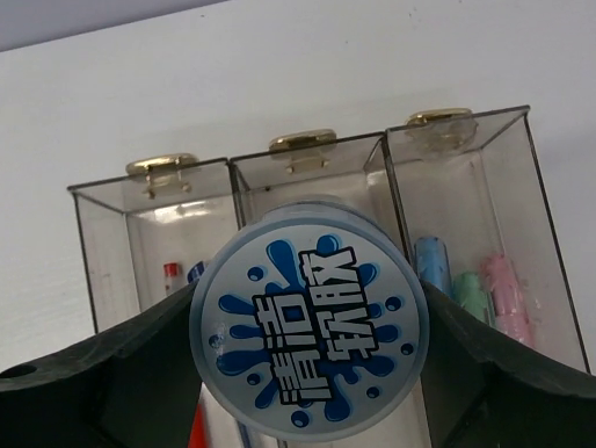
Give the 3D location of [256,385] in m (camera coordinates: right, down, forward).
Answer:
(-0.010, 0.041, 0.116)

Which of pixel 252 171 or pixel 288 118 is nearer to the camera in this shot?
pixel 252 171

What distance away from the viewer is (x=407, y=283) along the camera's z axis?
0.363 ft

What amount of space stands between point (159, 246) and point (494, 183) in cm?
21.9

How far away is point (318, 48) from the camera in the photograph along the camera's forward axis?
0.308 metres

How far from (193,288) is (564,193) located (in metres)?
0.264

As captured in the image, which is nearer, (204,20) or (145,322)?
(145,322)

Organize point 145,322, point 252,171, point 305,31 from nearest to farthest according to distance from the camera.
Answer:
point 145,322 → point 252,171 → point 305,31

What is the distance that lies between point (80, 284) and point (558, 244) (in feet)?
0.992

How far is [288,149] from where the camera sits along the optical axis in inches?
9.68

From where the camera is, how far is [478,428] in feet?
0.254

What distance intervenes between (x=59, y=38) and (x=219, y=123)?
12.0 centimetres

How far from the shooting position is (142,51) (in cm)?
30.8

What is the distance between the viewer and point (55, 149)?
0.975 ft

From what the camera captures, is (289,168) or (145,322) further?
(289,168)

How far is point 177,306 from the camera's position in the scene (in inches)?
4.65

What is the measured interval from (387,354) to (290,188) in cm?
18.7

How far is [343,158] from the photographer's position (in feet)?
0.864

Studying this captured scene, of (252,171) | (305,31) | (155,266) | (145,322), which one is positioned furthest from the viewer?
(305,31)

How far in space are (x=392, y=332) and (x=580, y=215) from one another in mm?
244

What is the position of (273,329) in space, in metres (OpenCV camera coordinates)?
(-0.006, 0.026, 0.113)

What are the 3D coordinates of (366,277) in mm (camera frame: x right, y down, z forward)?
(17, 13, 110)

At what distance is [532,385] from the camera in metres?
0.064
